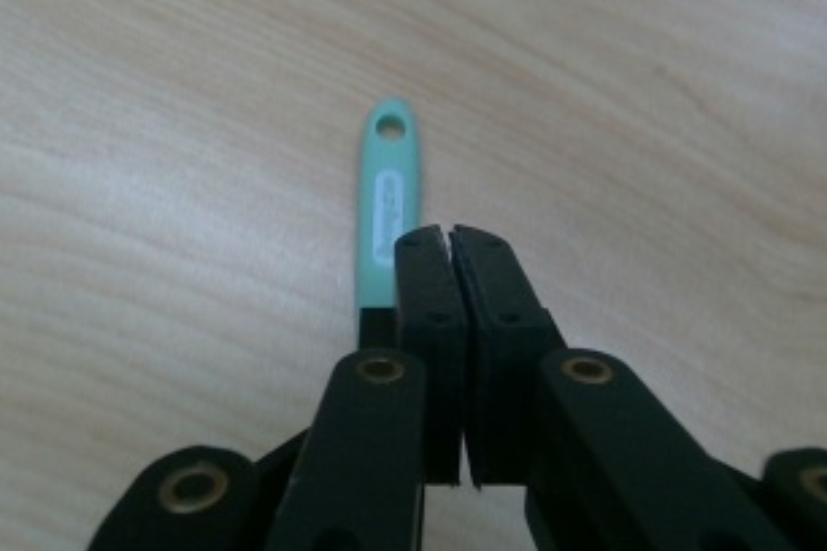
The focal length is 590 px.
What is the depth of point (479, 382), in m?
0.078
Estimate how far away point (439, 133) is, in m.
0.156
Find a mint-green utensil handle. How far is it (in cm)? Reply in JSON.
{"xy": [387, 176], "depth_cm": 14.7}
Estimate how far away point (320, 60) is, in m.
0.160
